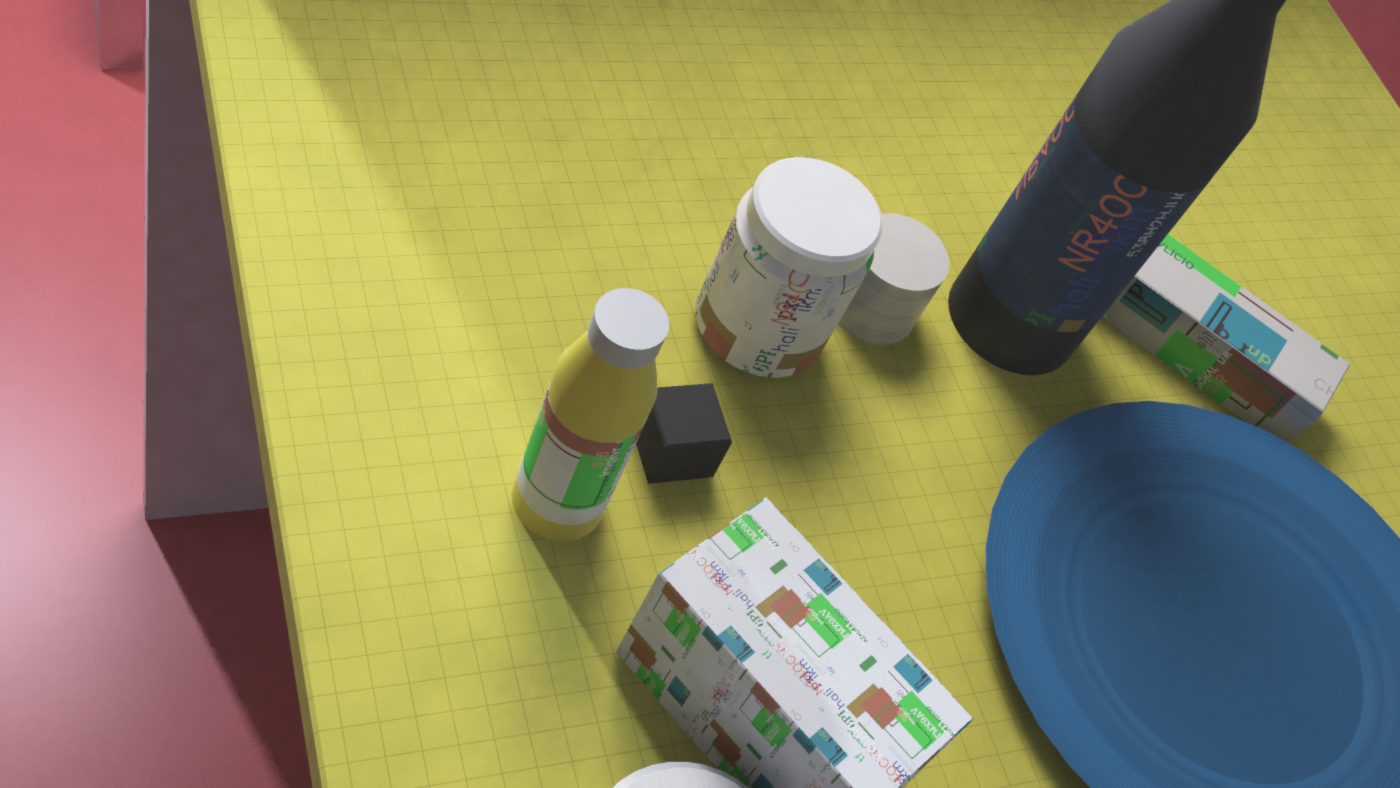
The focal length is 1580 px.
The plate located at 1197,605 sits 793 mm from the camera.
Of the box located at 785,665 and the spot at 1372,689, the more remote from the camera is the spot at 1372,689.
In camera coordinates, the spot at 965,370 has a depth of 845 mm.
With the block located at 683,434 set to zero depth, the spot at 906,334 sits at 117 mm.
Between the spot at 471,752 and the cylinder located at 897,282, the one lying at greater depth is the cylinder located at 897,282.
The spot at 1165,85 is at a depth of 703 mm.
